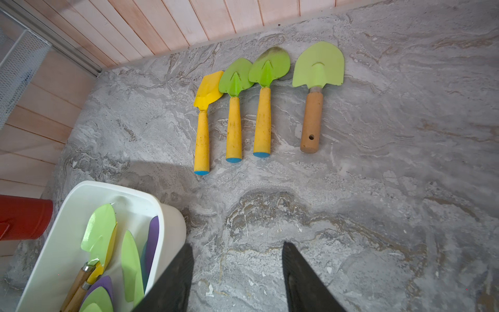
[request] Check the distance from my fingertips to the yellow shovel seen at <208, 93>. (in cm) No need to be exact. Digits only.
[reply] 27
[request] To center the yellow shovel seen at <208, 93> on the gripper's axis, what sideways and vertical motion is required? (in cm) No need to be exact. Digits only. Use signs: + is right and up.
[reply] (-6, 4)
